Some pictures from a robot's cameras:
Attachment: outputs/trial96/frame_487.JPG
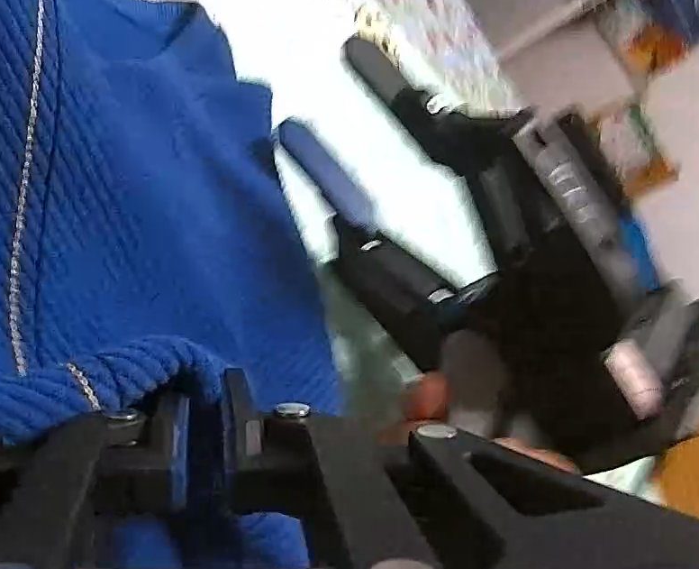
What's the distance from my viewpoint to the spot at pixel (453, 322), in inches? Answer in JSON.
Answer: {"value_in": 10.4}
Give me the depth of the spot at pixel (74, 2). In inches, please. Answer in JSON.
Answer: {"value_in": 8.6}
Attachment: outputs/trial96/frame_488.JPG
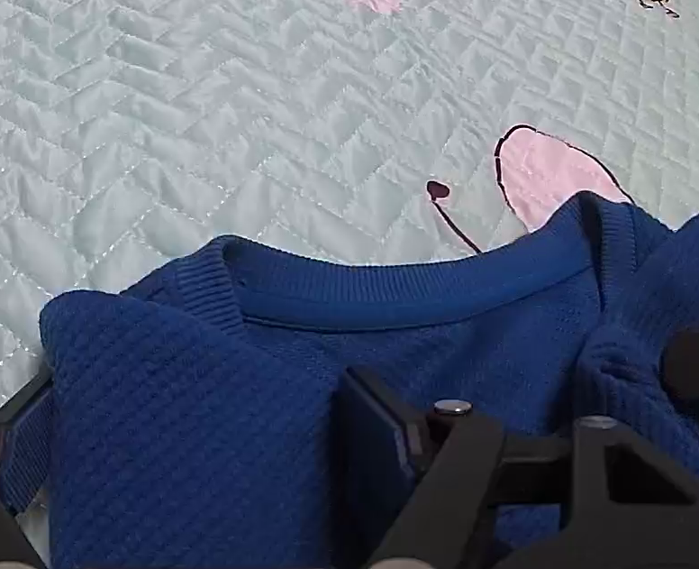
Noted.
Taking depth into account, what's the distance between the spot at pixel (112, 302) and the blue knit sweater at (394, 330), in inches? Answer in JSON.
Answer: {"value_in": 2.9}
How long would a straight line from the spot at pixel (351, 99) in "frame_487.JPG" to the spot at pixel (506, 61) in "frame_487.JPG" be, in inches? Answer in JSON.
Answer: {"value_in": 100.7}
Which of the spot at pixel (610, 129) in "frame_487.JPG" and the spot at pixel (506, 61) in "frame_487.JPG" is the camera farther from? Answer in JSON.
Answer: {"value": "spot at pixel (506, 61) in \"frame_487.JPG\""}
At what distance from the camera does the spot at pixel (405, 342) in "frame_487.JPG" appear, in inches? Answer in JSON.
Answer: {"value_in": 11.2}
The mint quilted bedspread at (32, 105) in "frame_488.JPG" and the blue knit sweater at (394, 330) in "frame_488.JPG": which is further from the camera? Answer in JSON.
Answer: {"value": "mint quilted bedspread"}
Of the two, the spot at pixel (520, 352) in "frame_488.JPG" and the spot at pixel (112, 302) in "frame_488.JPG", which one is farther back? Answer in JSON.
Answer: {"value": "spot at pixel (520, 352) in \"frame_488.JPG\""}
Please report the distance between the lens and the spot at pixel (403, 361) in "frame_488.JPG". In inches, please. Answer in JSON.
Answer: {"value_in": 6.7}
